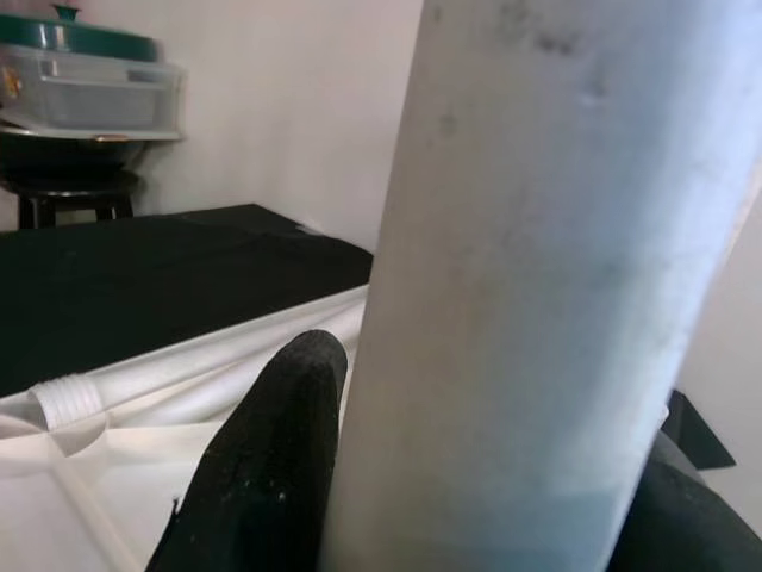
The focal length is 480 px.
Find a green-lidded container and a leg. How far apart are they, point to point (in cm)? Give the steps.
Green-lidded container: at (83, 84), depth ≈ 85.6 cm
Leg: at (536, 287), depth ≈ 5.4 cm
Gap across the image ≈ 66.7 cm
Depth gap = 85.6 - 5.4 = 80.2 cm
Distance = sqrt(gap across the image^2 + depth gap^2) = sqrt(66.7^2 + 80.2^2) = 104.3 cm
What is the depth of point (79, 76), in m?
0.85
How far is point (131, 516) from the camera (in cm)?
31.9
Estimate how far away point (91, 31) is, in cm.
84.7
